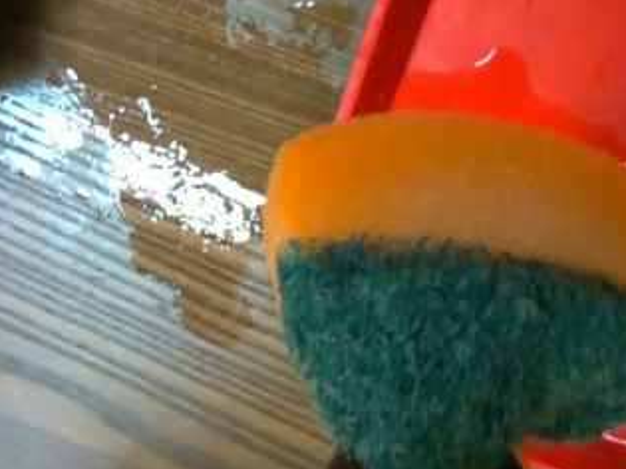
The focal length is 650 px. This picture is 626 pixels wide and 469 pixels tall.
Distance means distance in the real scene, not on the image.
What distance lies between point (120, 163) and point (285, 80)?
0.070 meters

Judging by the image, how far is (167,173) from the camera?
0.782 ft

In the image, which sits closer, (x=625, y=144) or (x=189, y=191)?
(x=625, y=144)

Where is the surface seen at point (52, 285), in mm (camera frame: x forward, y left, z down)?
(276, 100, 19)

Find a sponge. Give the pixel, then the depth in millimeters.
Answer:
(485, 297), 66 millimeters

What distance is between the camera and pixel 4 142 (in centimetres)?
25.1

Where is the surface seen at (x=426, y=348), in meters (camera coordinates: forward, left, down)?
(0.066, -0.012, 0.012)

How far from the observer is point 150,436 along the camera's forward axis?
0.993ft

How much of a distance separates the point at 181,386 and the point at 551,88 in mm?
191

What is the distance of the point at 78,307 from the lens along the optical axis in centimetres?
27.8

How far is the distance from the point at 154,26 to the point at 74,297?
11.7 centimetres

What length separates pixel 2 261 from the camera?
10.93 inches

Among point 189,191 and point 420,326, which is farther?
point 189,191

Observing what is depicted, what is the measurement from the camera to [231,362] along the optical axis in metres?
0.270

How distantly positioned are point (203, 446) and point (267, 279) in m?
0.095

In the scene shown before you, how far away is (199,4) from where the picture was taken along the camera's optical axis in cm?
20.8

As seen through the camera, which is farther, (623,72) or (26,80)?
(26,80)

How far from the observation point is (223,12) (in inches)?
8.14
